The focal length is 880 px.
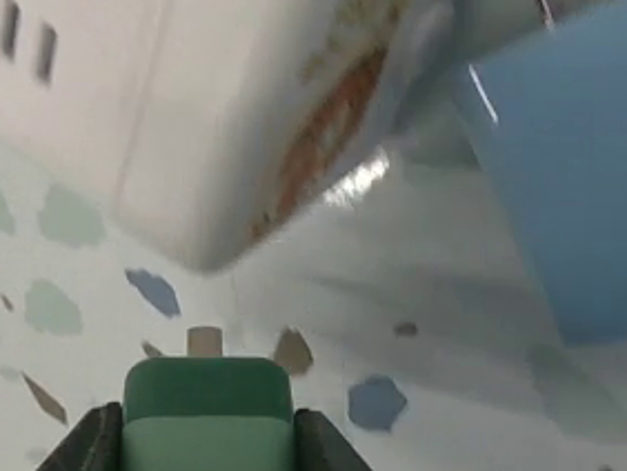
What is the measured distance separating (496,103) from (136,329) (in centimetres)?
11.9

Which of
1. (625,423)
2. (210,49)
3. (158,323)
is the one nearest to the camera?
(210,49)

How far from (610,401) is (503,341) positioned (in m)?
0.020

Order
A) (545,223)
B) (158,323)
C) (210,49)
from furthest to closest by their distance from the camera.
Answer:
(158,323) → (545,223) → (210,49)

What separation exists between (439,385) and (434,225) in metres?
0.033

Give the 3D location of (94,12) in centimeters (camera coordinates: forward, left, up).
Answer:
(10.1, 2.5, 2.6)

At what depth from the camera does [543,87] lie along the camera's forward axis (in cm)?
11.2

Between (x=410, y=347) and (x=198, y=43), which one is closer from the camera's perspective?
(x=198, y=43)

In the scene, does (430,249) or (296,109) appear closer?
(296,109)

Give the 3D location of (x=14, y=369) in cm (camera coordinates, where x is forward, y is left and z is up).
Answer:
(24.0, 8.5, -3.8)

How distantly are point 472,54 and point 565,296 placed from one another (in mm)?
43

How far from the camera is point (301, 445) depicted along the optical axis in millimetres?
126

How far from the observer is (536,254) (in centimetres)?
12.1

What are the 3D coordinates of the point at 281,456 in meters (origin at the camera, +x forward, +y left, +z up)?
(0.121, 0.005, -0.031)

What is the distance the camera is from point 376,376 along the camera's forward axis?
6.98 inches

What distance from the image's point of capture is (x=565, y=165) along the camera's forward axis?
114 mm

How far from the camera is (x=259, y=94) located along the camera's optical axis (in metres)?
0.097

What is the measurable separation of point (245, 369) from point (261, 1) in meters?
0.062

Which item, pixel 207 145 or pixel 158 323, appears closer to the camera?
pixel 207 145

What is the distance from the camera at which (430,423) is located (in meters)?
0.175

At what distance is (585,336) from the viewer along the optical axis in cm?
12.2

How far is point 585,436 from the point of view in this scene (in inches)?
6.27

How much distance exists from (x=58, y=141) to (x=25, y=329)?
13.2 cm
